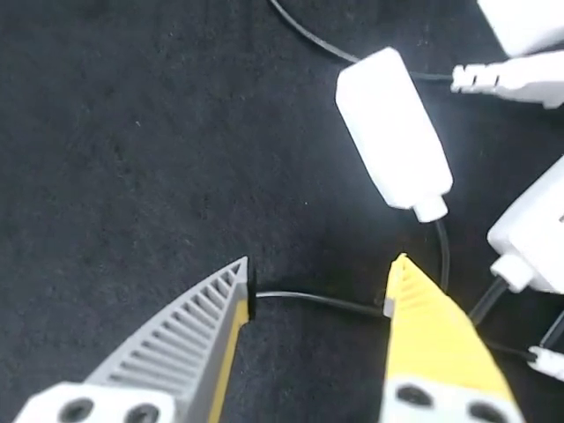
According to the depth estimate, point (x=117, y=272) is 16.2 centimeters from the camera.
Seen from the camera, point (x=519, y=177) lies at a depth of 14.8 centimeters.
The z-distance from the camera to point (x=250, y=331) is 15.5 centimeters.
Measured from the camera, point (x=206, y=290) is 10.9 centimeters away.
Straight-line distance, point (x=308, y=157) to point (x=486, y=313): 8.5 centimeters.
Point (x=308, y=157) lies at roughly 15.6 centimeters from the camera.
